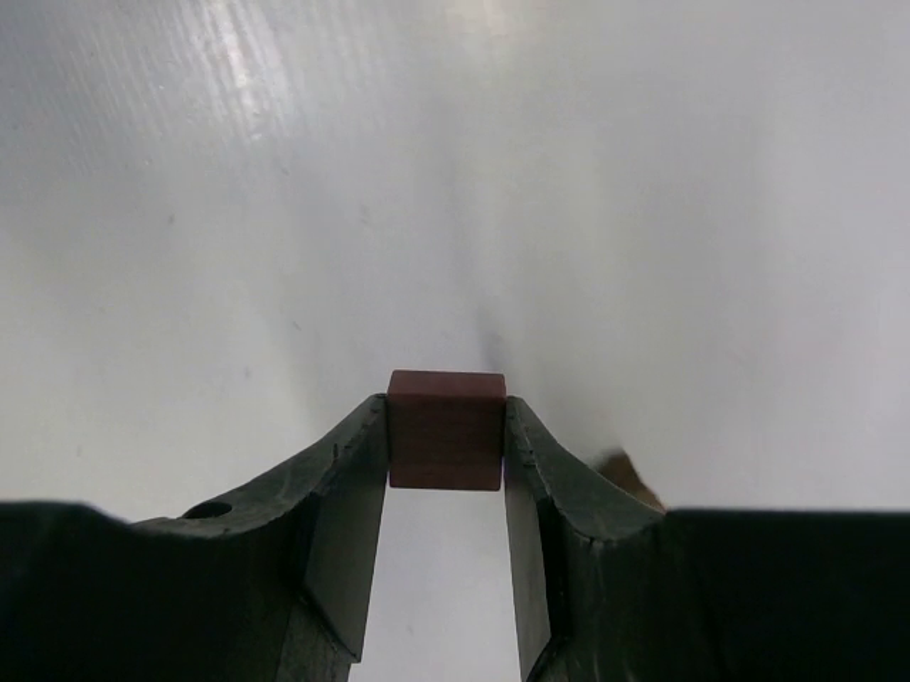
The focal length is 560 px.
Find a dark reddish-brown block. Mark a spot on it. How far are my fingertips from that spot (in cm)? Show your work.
Where the fingertips would meet: pixel (446, 407), depth ≈ 14.9 cm
Dark reddish-brown block: pixel (447, 415), depth ≈ 13.9 cm
Ahead = object depth - fingertip depth = 13.9 - 14.9 = -1.0 cm
Right of the fingertips ≈ 0.1 cm
Down from the fingertips ≈ 0.1 cm
Distance = √(ahead² + right² + down²) = √((-1.0)² + 0.1² + 0.1²) = 1.0 cm
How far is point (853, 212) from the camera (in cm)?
23.5
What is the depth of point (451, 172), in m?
0.220
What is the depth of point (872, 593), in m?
0.031
